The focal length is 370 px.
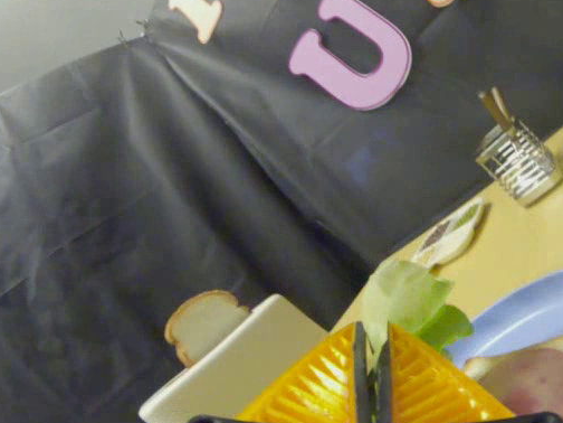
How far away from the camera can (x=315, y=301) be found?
0.958m

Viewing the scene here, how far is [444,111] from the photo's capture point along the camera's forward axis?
746mm

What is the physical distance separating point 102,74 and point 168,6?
39.5 cm

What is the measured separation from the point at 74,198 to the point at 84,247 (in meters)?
0.172

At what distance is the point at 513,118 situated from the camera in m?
0.392

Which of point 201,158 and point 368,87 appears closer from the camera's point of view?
point 368,87

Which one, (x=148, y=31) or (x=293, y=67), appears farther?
(x=148, y=31)

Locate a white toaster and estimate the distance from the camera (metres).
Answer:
(229, 378), 0.295 metres

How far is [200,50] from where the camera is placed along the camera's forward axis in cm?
118.7

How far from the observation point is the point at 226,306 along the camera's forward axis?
1.180 feet

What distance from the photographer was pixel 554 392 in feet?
0.388

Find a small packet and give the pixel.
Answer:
(450,233)

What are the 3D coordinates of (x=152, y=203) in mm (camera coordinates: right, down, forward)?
(-368, -21, 994)

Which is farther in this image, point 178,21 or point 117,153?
point 178,21

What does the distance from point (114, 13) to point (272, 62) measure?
39.99 inches

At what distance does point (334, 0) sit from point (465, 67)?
38.6 centimetres

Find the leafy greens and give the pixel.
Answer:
[411, 300]

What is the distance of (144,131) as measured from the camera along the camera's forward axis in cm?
110.7

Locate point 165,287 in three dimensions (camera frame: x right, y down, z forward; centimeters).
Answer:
(-30.1, 21.7, 88.4)

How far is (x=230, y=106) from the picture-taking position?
1.145m
